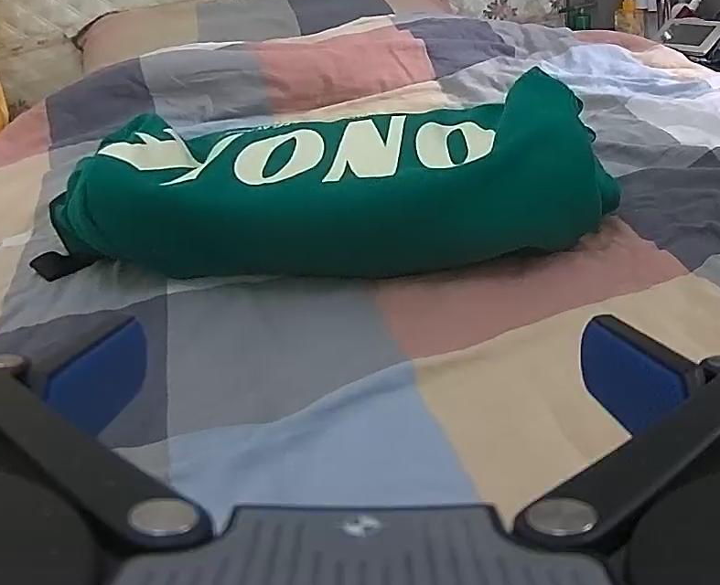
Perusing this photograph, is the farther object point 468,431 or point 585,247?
point 585,247

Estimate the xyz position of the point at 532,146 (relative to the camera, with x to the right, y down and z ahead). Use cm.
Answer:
(13.0, -10.7, 48.9)

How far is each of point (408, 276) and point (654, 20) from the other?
114.8 cm

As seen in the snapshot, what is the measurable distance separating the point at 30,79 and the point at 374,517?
51.62 inches

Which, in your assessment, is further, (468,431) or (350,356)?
(350,356)

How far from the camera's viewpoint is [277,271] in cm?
54.6

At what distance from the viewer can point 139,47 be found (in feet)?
3.38

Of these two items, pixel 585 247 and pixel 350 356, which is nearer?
pixel 350 356

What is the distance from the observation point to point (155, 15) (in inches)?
43.36

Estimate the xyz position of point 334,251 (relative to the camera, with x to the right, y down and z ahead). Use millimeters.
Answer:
(-20, -31, 520)

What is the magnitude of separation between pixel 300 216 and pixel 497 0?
1.01 metres

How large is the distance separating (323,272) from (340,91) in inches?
18.25

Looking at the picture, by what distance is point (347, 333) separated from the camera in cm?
48.6

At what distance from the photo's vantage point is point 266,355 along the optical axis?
0.47 metres

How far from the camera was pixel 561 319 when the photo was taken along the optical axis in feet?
1.50

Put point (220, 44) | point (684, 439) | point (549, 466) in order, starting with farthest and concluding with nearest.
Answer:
point (220, 44) → point (549, 466) → point (684, 439)

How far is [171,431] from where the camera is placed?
40.7 centimetres

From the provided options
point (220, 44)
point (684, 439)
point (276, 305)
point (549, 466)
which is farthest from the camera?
point (220, 44)

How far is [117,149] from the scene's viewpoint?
0.53 meters

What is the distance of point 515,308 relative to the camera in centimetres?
48.1

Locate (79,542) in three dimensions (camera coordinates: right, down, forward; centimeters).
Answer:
(-2.6, 2.4, 5.6)

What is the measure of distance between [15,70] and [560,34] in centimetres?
99.9

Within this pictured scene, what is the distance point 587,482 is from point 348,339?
414 mm
